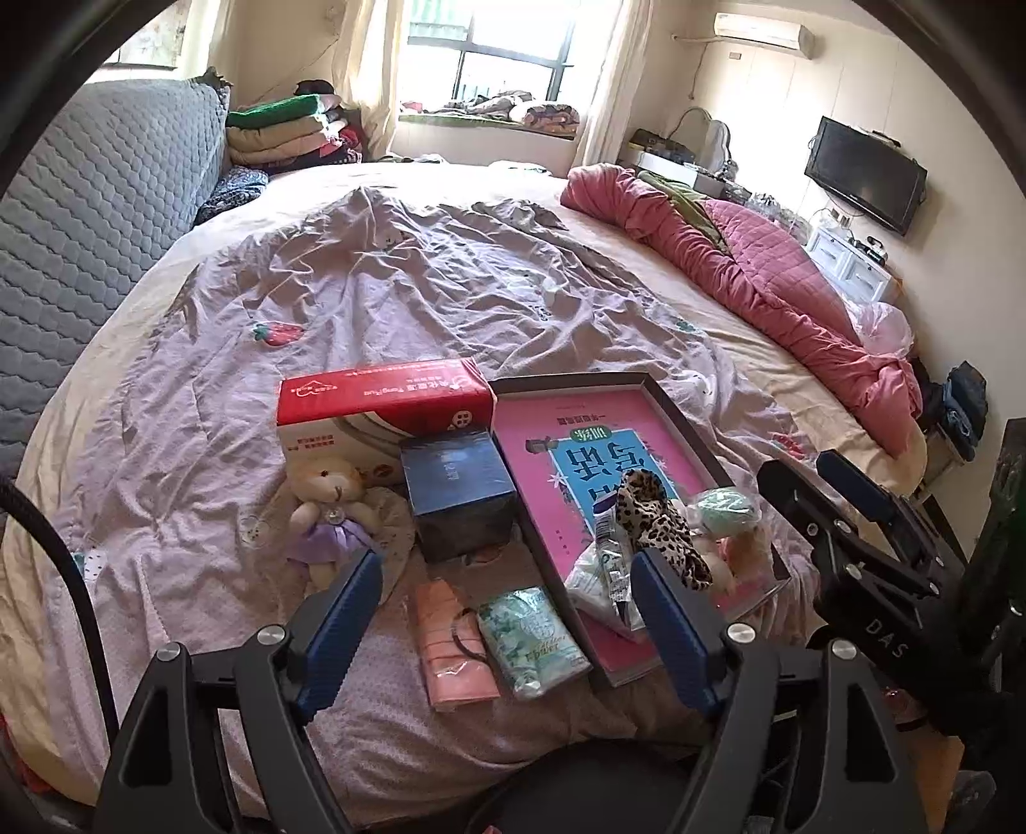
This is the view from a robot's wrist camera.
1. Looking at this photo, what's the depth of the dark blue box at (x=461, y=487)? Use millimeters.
Approximately 275 millimeters.
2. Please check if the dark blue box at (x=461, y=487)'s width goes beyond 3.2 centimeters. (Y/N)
Y
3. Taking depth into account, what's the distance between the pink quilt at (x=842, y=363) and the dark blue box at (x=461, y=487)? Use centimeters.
They're about 86.8 centimeters apart.
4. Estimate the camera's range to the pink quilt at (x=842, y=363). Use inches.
Approximately 24.4 inches.
